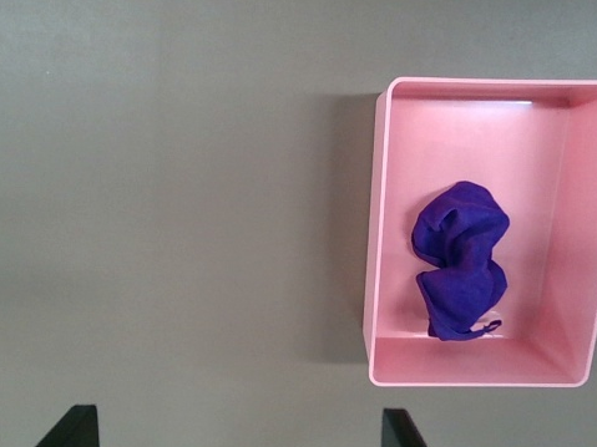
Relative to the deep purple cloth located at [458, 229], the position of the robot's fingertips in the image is lower.
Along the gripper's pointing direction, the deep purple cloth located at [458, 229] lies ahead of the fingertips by 37.9 cm.
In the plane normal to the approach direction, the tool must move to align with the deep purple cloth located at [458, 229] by 21.6 cm right and 3.1 cm up.
